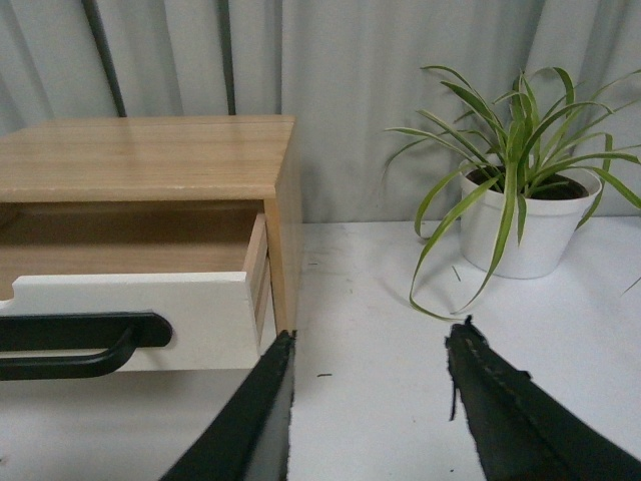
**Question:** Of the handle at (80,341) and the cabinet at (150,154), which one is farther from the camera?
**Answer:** the cabinet

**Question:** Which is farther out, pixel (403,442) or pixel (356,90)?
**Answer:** pixel (356,90)

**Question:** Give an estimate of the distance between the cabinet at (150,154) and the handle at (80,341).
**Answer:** approximately 8.4 inches

